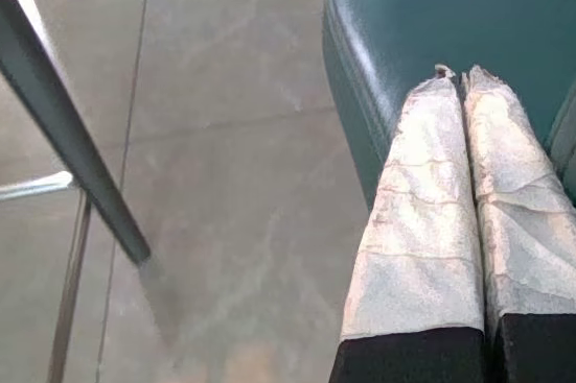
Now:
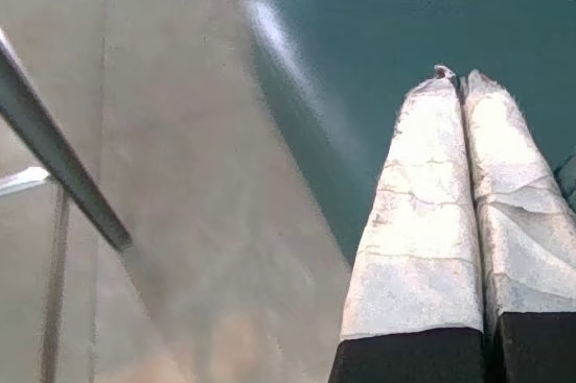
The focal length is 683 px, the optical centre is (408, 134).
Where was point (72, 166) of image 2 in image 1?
[97, 170]
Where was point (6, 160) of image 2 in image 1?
[32, 155]
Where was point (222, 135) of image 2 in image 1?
[254, 150]
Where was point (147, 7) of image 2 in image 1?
[190, 7]
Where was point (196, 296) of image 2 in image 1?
[212, 322]
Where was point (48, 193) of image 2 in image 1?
[71, 196]
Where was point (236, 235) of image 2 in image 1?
[260, 260]
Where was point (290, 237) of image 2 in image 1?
[316, 268]
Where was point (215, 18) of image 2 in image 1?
[258, 25]
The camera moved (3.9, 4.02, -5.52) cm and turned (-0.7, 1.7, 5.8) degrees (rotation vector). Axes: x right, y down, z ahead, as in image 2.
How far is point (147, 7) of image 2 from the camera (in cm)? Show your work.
Same point in image 1: (190, 7)
Lens distortion: small
With the camera's turn undone = (190, 7) rotated by (0.7, -1.7, -5.8) degrees = (155, 21)
Parallax in y = 21 - 7 = 14 px
Pixels from centre = 21 - 134 = -113 px
Depth = (focal length * move down - pixels from centre * move ahead) / parallax = (683 * 4.02 - (-113) * (-5.52)) / 14 = (2745.66 - 623.76) / 14 = 2121.9 / 14 = 151.6 cm
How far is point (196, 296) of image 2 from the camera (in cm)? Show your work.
Same point in image 1: (212, 322)
Lens distortion: small
With the camera's turn undone = (212, 322) rotated by (0.7, -1.7, -5.8) degrees = (210, 335)
Parallax in y = 335 - 296 = 39 px
Pixels from centre = 335 - 134 = 201 px
Depth = (focal length * move down - pixels from centre * move ahead) / parallax = (683 * 4.02 - 201 * (-5.52)) / 39 = (2745.66 - (-1109.52)) / 39 = 3855.18 / 39 = 98.9 cm
